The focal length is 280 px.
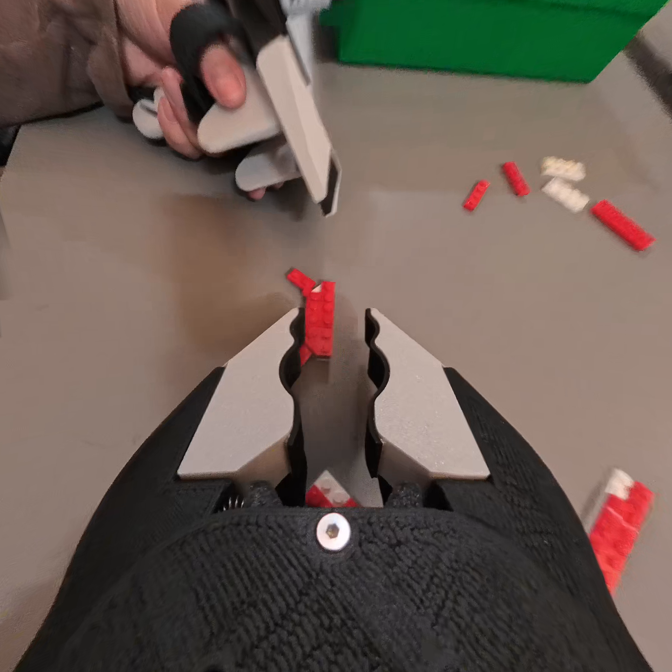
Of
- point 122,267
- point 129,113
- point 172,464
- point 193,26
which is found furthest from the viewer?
point 129,113

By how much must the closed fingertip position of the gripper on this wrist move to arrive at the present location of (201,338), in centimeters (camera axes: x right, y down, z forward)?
(-7.5, 1.5, 0.5)

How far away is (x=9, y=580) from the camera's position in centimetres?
11.3

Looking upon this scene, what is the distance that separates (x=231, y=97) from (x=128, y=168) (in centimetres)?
11.2

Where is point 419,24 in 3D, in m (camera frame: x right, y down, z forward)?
(0.070, -0.259, 0.234)

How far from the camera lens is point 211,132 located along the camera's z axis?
0.140m

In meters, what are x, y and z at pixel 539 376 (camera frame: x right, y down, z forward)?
(0.124, 0.024, 0.171)

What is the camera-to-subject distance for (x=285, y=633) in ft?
0.129

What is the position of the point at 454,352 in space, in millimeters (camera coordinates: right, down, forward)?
(72, 10, 171)

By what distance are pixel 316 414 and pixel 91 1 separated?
0.252 meters

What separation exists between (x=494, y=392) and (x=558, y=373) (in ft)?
0.151

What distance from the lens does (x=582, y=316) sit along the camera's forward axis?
0.624 ft

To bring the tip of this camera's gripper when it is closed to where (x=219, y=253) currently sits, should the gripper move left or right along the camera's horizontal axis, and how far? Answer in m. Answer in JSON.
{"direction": "left", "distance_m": 0.073}

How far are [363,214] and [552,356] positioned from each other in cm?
15.5

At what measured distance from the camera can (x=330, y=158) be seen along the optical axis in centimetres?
14.1

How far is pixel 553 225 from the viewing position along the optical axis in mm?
217

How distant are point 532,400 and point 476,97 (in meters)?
0.280

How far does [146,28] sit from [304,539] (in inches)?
9.80

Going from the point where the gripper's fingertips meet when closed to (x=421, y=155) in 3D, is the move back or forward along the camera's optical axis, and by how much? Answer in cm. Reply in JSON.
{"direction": "forward", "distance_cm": 7.6}

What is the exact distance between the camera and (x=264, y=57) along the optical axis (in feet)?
0.392

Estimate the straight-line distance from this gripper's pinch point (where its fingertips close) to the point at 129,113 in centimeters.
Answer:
20.8

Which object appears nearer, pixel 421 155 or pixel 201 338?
pixel 201 338

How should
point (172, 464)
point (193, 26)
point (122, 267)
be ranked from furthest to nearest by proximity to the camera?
point (122, 267)
point (193, 26)
point (172, 464)

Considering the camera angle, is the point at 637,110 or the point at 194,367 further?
the point at 637,110

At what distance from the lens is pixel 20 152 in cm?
18.9

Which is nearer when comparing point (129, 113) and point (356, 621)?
point (356, 621)

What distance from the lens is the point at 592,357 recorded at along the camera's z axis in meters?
0.180
